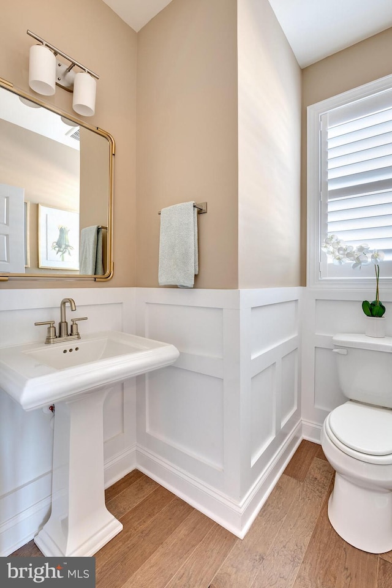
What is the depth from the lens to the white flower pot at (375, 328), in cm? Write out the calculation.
Edge pixels: (375, 317), (375, 337)
Actual size across the line of sight ≈ 12.0 cm
Apparent size = 337 - 317 = 20 px
Focal length ≈ 270 px
Depth = focal length * actual size / apparent size = 270 * 12.0 / 20 = 162.0 cm
